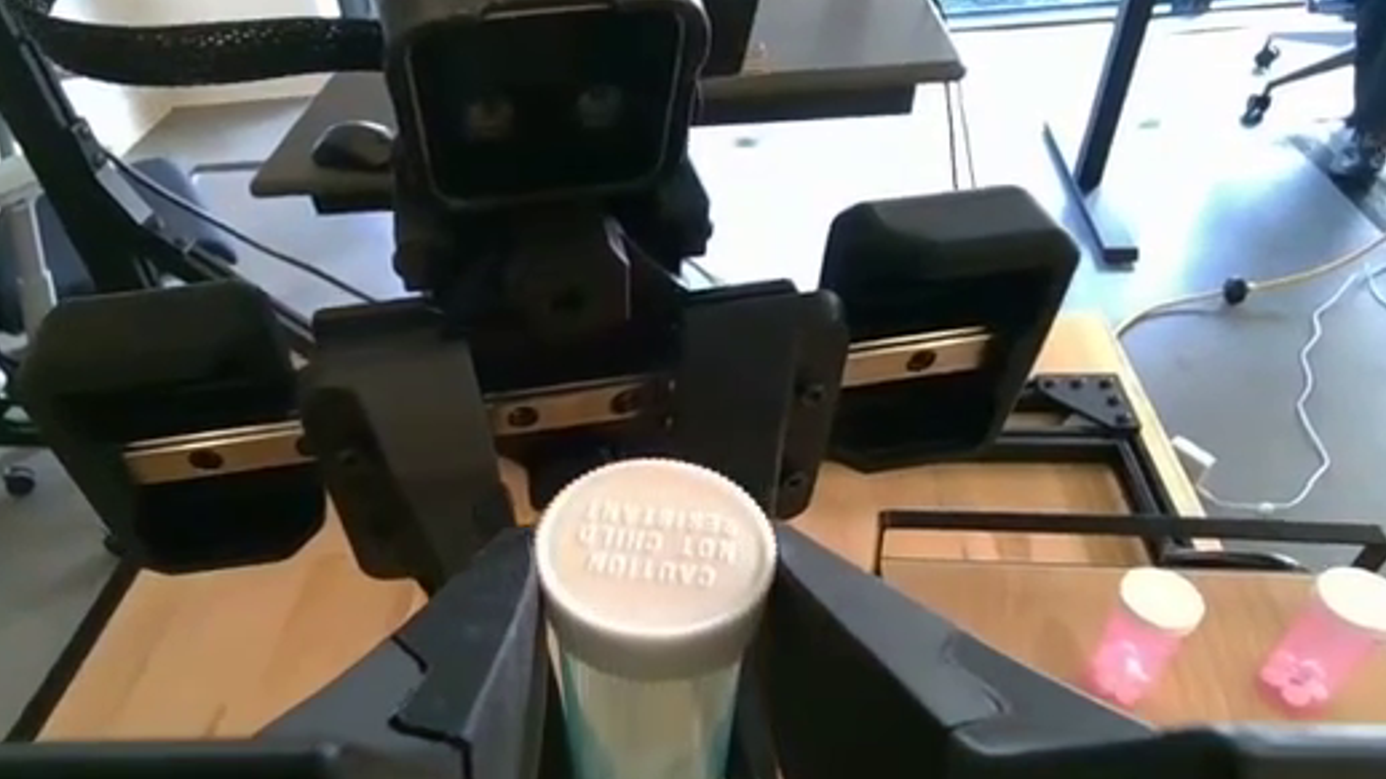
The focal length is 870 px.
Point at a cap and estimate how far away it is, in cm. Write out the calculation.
Pixel: (654, 539)
Opposite edges: (539, 568), (774, 568)
Size in pixels = 774 - 539 = 235 px
Actual size: about 2.5 cm
Depth = focal length * actual size / size in pixels = 870 * 2.5 / 235 = 9.3 cm
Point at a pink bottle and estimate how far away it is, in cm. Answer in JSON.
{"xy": [1159, 600], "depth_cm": 31.3}
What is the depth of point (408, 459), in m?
0.14
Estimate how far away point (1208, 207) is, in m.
2.31
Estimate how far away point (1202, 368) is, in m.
1.88
